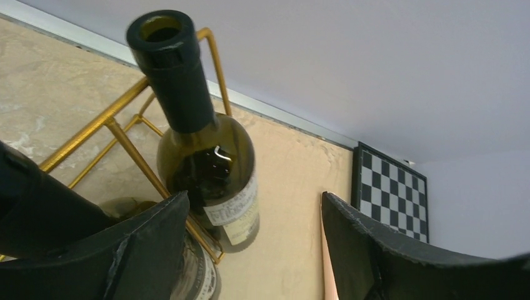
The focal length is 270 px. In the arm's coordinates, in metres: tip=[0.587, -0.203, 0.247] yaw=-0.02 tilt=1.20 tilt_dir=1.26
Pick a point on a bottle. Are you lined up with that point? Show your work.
Bottle: pixel (209, 169)
Spot straight below the gripper: (213, 202)
Offset right in the picture ≈ -0.011 m
Offset up in the picture ≈ 0.020 m
Picture right, in the arm's axes = (cos(yaw), sin(yaw)) = (cos(-0.02), sin(-0.02)) = (1.000, -0.020)
Picture up, in the arm's axes = (-sin(yaw), cos(yaw)) = (0.020, 1.000)
Move = offset right × picture right + offset up × picture up = -0.011 × (1.000, -0.020) + 0.020 × (0.020, 1.000) = (-0.011, 0.020) m
Goal = tip + move = (0.587, -0.203) + (-0.011, 0.020) = (0.576, -0.183) m
Distance to move = √((-0.011)² + 0.020²) = 0.023 m
Lined up (within 0.02 m)? 0.023 ≥ 0.02, so no
